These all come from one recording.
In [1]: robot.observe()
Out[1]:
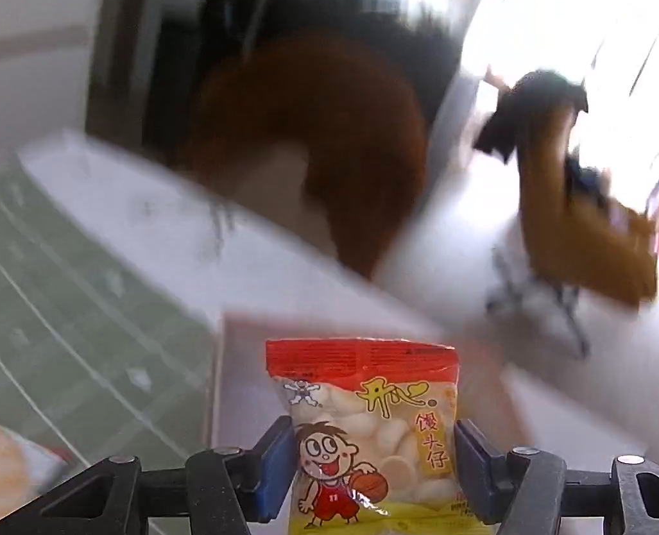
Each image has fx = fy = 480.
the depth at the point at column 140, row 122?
I'd estimate 2.40 m.
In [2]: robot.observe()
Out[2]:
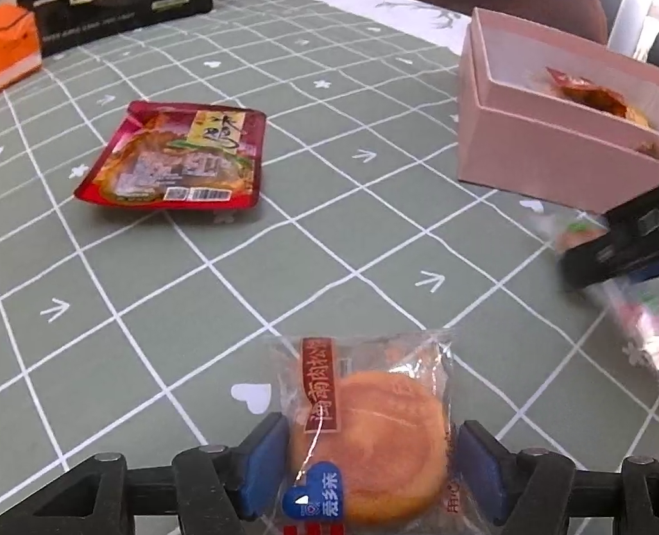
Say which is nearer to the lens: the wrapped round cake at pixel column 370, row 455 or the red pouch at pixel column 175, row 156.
The wrapped round cake, by the look of it.
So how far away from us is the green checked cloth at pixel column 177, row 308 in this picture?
0.20 m from the camera.
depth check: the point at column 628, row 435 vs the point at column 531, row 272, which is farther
That would be the point at column 531, row 272.
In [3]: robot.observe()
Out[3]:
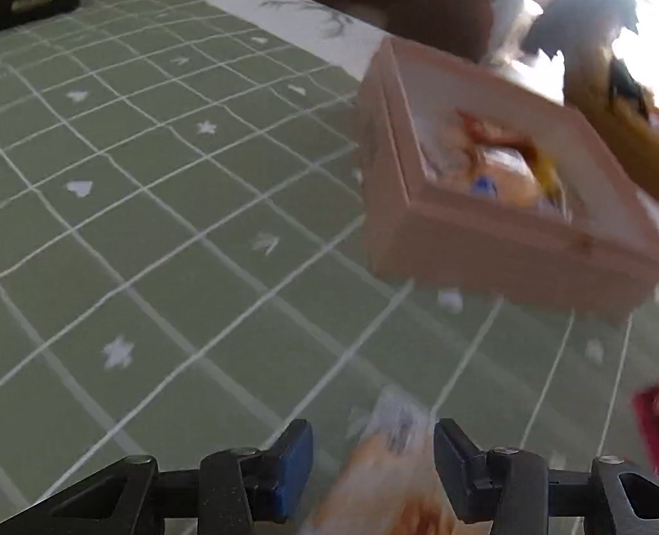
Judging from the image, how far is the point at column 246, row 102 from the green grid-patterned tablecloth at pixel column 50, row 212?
Just about 0.17 m.
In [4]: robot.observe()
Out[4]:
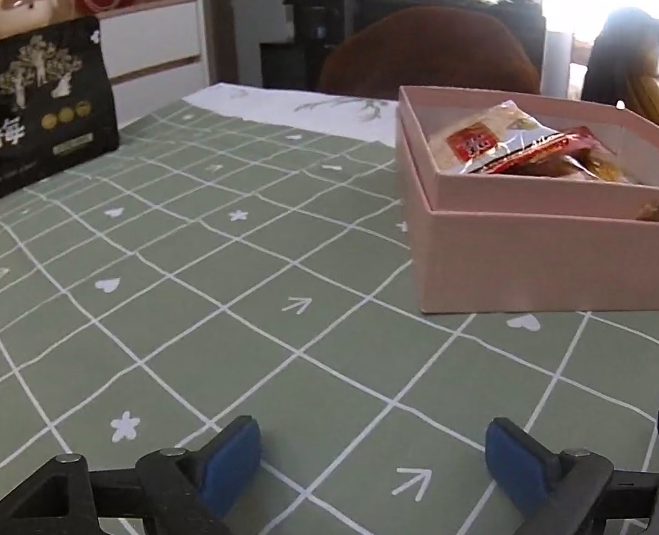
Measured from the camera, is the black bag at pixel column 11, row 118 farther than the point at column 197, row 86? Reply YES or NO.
NO.
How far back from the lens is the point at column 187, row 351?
0.20 m, roughly.
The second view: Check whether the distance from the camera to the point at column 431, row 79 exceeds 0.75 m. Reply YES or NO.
NO.
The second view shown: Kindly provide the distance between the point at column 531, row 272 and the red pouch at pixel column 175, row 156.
I'd say 0.20 m.
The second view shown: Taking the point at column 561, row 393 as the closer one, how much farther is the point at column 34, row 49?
About 0.20 m further away.
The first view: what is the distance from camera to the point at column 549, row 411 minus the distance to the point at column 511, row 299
-1.68 m.
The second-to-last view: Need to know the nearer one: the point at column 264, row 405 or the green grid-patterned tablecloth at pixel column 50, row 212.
The nearer one is the point at column 264, row 405.
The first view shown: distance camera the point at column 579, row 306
2.18 m, roughly.
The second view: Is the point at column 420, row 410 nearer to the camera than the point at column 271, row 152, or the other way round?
The point at column 420, row 410 is closer.
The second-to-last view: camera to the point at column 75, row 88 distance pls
I'd say 0.30 m.
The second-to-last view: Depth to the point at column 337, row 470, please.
Roughly 0.18 m.
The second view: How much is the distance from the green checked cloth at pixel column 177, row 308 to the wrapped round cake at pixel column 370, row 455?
Around 0.11 m.
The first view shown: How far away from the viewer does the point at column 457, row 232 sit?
The camera is 2.41 m from the point at column 457, row 232.
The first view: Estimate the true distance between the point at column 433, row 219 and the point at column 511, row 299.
Roughly 0.62 m in a straight line.
